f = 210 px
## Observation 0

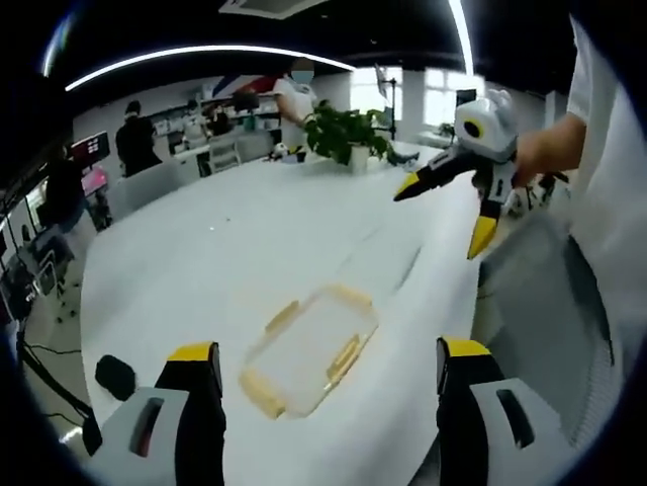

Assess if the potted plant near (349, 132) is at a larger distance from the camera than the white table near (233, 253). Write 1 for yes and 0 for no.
1
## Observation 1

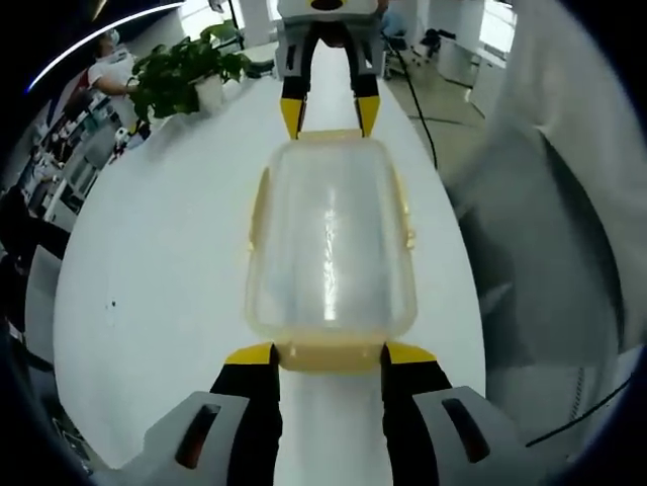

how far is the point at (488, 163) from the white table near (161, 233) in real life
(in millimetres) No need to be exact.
536 mm.
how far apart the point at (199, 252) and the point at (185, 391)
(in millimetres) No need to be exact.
202 mm.
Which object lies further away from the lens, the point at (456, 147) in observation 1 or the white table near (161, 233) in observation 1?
The point at (456, 147) in observation 1.
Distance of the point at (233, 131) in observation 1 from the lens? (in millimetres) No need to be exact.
411 mm.
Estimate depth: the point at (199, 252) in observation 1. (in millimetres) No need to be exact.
273 mm.
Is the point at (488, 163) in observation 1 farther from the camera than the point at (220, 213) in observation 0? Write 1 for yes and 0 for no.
0
